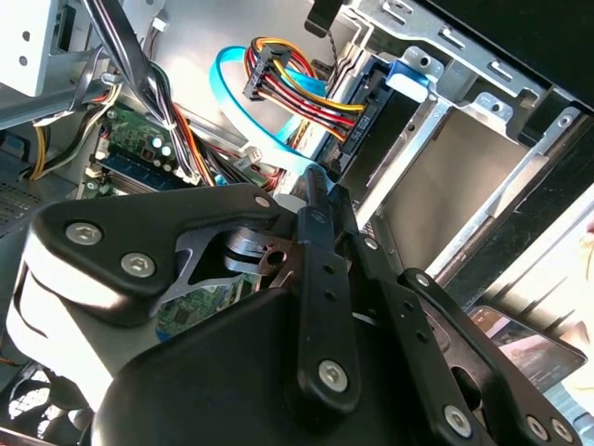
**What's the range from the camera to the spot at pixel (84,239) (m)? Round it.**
0.07 m

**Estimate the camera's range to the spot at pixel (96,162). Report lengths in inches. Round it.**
12 in

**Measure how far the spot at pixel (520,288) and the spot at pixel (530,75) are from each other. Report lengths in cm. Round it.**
31 cm

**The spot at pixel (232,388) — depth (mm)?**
62 mm

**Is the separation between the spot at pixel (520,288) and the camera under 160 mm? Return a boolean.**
false

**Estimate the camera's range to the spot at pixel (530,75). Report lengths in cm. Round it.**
13 cm

